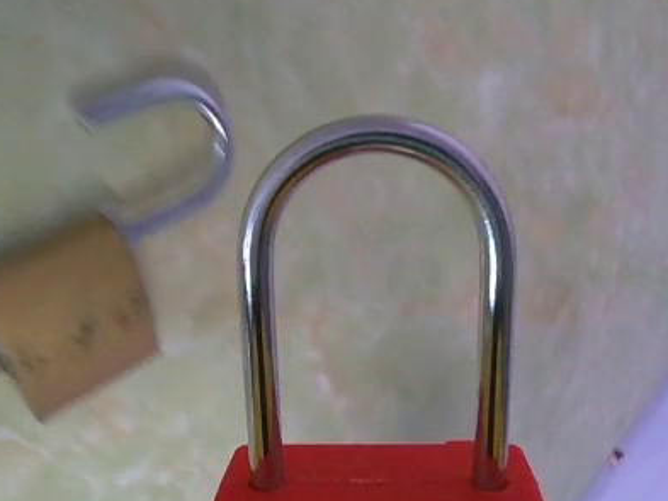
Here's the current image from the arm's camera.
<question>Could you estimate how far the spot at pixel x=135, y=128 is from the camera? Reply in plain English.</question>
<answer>That's 18.8 cm.</answer>
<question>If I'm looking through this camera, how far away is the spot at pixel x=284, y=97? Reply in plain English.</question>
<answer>Around 21.9 cm.</answer>
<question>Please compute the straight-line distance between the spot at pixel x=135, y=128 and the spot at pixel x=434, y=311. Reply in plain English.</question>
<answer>Around 19.6 cm.</answer>
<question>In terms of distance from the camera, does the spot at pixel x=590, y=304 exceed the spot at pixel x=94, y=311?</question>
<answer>Yes</answer>
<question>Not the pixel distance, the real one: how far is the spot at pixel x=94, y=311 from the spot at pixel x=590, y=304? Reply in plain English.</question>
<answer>Estimated: 41.3 cm.</answer>
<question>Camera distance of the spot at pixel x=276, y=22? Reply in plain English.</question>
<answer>About 20.6 cm from the camera.</answer>
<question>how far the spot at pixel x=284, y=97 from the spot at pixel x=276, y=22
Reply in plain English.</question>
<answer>I get 2.3 cm.</answer>
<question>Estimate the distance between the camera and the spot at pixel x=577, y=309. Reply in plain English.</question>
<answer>Roughly 48.4 cm.</answer>
